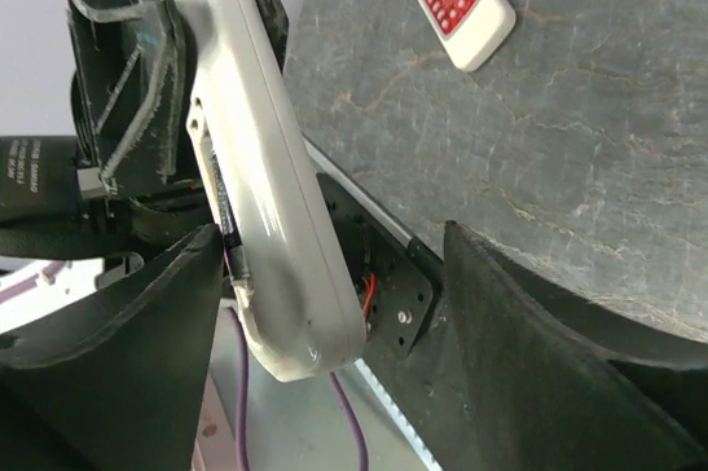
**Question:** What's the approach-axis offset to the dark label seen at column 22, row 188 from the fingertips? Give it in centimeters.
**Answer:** Something like 9.0 centimeters.

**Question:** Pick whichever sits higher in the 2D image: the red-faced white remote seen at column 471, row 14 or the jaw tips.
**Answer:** In the 2D image, the red-faced white remote seen at column 471, row 14 appears higher than the jaw tips.

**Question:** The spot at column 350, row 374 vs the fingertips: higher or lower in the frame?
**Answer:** The spot at column 350, row 374 is lower in the frame.

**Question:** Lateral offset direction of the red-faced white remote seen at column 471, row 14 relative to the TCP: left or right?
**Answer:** It's right for the red-faced white remote seen at column 471, row 14.

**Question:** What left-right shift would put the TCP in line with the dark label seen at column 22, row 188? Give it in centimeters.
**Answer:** That's 15.7 centimeters left.

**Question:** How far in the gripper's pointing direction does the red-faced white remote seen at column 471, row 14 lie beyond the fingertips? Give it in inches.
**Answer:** I'd say 9.7 inches.

